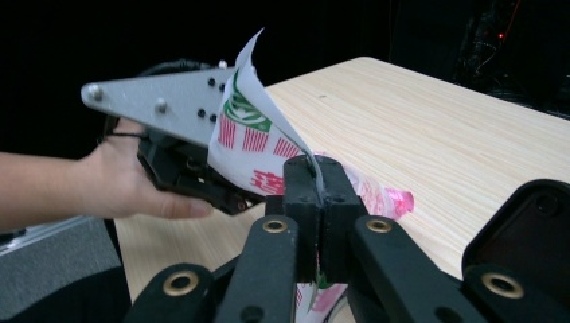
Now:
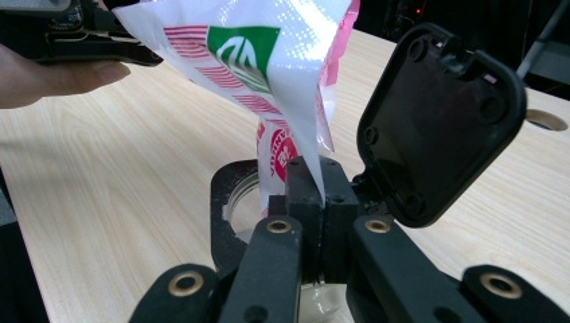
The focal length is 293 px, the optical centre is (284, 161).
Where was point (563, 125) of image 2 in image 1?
out of view
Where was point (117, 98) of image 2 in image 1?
hidden
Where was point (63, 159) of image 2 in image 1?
[164, 228]
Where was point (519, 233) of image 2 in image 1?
out of view
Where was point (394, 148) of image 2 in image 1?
hidden
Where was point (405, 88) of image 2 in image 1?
[526, 239]
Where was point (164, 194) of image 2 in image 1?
hidden
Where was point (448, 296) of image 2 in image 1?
on the gripper
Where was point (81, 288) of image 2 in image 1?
out of view
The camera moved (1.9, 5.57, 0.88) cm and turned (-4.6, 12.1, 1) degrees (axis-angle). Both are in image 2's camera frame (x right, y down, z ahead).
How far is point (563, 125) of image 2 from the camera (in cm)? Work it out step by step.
In image 1: out of view, so can't triangulate
Depth ≈ 36.5 cm
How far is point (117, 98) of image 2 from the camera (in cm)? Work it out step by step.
In image 1: hidden, so can't triangulate
Depth ≈ 37.5 cm
